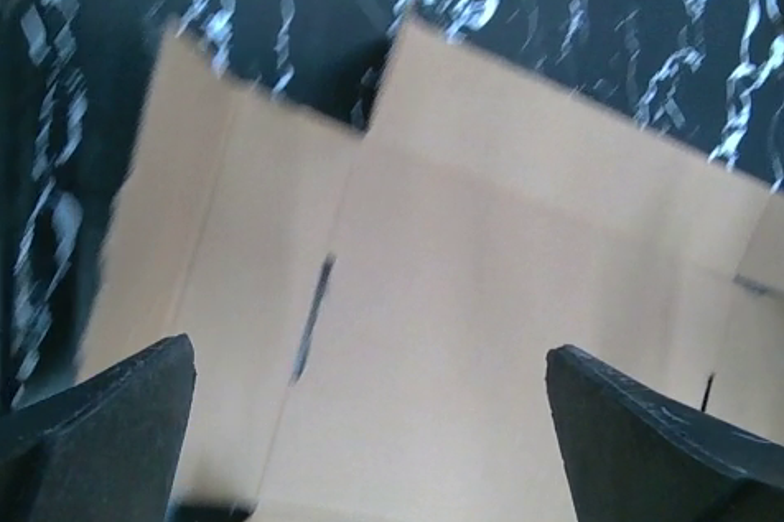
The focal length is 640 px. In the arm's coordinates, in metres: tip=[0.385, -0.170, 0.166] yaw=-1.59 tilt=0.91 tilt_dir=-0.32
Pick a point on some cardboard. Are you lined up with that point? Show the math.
Cardboard: pixel (504, 219)
Where the gripper would land if lowered vertically: (251, 312)
Offset right in the picture: about 0.131 m
Offset up in the picture: about 0.048 m
Picture right, in the arm's axes = (cos(yaw), sin(yaw)) = (cos(-1.59), sin(-1.59)) = (-0.019, -1.000)
Picture up, in the arm's axes = (-sin(yaw), cos(yaw)) = (1.000, -0.019)
Move = offset right * picture right + offset up * picture up = 0.131 * (-0.019, -1.000) + 0.048 * (1.000, -0.019) = (0.046, -0.132) m
New position = tip + move = (0.385, -0.170) + (0.046, -0.132) = (0.431, -0.302) m
Distance to move = sqrt(0.046^2 + (-0.132)^2) = 0.140 m
Lined up (within 0.02 m)? 0.140 >= 0.02, so no
